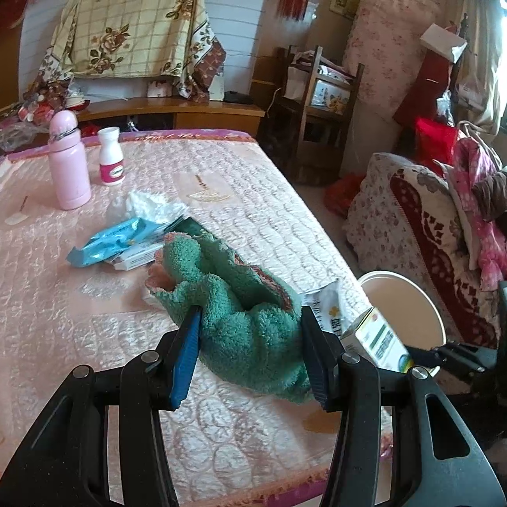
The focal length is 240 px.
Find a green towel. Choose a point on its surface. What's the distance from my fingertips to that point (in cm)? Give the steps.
Where the fingertips would meet: at (250, 317), depth ~ 13.1 cm
Green towel: at (237, 307), depth ~ 11.7 cm
Forward = object depth - fingertip depth = 11.7 - 13.1 = -1.4 cm
Right of the fingertips ~ -0.6 cm
Down from the fingertips ~ -0.9 cm
Total distance = sqrt(forward**2 + right**2 + down**2) = sqrt((-1.4)**2 + (-0.6)**2 + (-0.9)**2) = 1.8 cm
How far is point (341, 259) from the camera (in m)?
0.355
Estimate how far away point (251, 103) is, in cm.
143.4
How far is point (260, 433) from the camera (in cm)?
16.8
